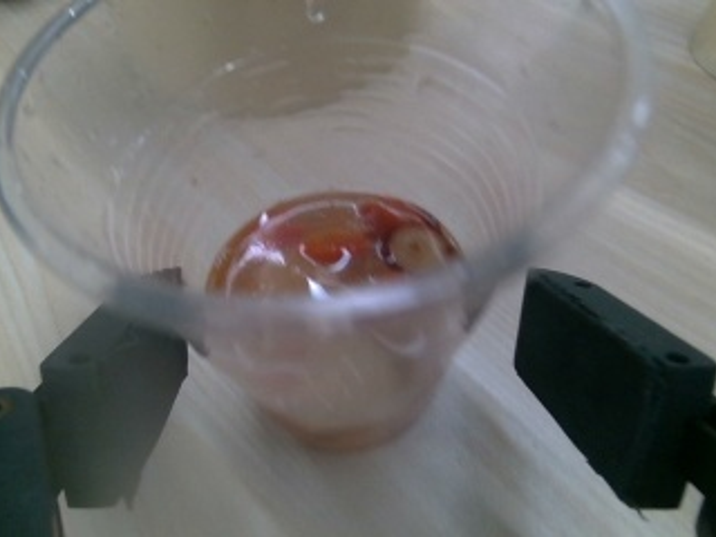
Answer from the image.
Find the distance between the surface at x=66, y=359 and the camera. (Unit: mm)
63 millimeters
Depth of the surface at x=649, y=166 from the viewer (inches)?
6.8 inches
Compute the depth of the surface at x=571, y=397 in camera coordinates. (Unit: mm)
85 millimeters
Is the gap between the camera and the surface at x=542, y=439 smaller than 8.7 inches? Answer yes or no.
yes
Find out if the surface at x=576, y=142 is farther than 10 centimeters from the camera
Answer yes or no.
yes
